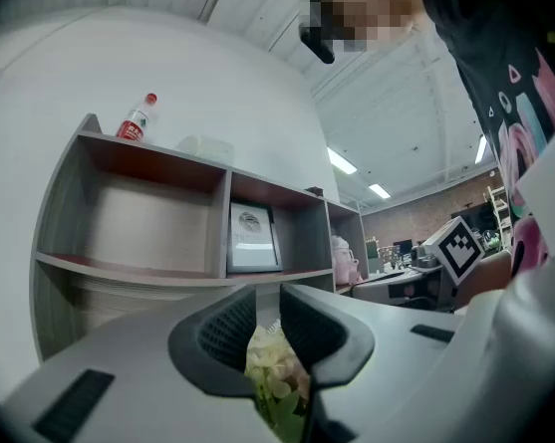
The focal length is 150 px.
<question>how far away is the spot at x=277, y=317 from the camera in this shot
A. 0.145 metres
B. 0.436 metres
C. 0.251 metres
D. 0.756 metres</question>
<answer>B</answer>
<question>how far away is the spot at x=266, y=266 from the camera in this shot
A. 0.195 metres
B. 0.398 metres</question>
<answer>B</answer>
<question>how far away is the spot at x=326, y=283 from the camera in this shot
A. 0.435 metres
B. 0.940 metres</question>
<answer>A</answer>
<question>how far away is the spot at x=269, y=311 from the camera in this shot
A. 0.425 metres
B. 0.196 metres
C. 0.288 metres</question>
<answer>A</answer>
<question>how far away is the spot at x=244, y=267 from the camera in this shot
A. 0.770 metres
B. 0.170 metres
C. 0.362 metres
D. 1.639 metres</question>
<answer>C</answer>
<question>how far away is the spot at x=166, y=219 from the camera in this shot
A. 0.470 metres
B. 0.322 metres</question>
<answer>B</answer>
